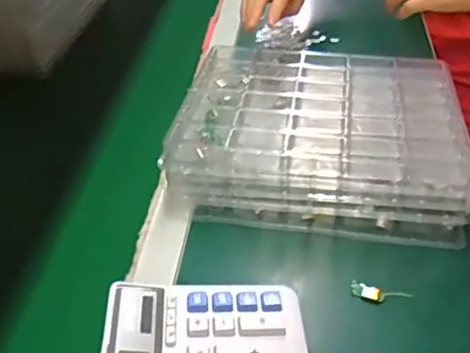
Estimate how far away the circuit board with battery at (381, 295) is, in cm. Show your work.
Endpoints: (351, 282), (412, 297)
True size: about 5.6 cm
Apparent size = sqrt((412 - 351)^2 + (297 - 282)^2) = 63 px
Focal length: about 560 px
Depth = focal length * true size / apparent size = 560 * 5.6 / 63 = 49.8 cm
